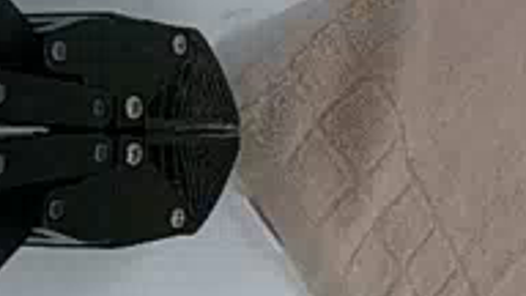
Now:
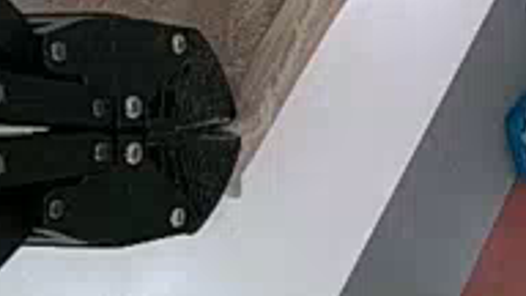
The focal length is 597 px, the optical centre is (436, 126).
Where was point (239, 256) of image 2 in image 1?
out of view
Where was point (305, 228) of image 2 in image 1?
out of view
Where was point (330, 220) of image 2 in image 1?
out of view
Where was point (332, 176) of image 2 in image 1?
out of view
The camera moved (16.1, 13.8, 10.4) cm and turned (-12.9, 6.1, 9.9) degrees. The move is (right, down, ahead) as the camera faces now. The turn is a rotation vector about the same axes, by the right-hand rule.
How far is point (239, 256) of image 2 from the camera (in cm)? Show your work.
In image 1: out of view, so can't triangulate
Estimated depth ≈ 35.1 cm
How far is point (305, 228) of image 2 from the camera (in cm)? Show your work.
In image 1: out of view, so can't triangulate
Estimated depth ≈ 38.8 cm
